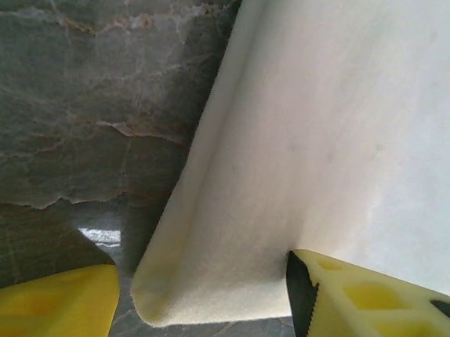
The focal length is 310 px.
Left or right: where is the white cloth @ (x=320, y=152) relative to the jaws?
Looks like right.
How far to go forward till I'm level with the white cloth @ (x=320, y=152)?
That'd be 2 centimeters.
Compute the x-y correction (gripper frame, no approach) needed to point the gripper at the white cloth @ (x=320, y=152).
The gripper should go 4 centimeters to the right and 3 centimeters up.
